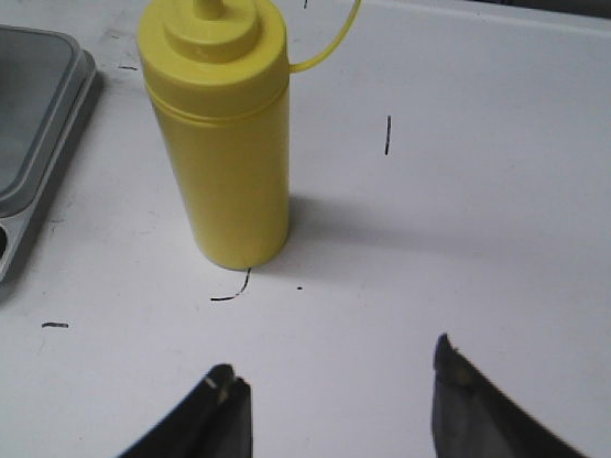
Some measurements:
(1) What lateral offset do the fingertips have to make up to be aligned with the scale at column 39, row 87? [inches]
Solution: Close to 7.8 in to the left.
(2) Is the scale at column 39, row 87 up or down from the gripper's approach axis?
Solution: You'd move up.
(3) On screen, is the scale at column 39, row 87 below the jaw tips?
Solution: No.
